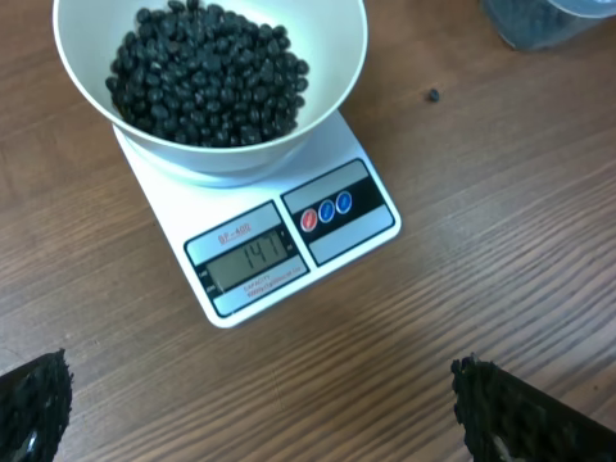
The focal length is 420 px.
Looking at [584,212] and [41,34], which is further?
[584,212]

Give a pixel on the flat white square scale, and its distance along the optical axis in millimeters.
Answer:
(245, 262), 272 millimeters

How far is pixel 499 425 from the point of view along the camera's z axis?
0.088 metres

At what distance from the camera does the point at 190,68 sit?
0.250 metres

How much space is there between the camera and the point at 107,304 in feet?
0.866

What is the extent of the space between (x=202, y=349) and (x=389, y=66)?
27.5 cm

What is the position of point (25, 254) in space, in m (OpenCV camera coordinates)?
(-0.189, 0.016, 0.262)

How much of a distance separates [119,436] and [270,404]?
0.094 metres

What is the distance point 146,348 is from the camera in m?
0.262

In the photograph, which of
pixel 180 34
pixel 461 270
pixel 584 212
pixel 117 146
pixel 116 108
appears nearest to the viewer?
pixel 116 108

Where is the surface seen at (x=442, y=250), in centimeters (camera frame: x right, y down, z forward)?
(10.0, 1.5, 32.2)

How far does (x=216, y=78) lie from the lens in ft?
0.826

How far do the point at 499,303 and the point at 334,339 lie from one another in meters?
0.130

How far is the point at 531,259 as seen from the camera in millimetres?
335

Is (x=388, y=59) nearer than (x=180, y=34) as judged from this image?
No

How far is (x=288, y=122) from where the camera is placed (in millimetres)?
271

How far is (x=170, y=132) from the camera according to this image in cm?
24.4

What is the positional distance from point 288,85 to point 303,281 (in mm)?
132
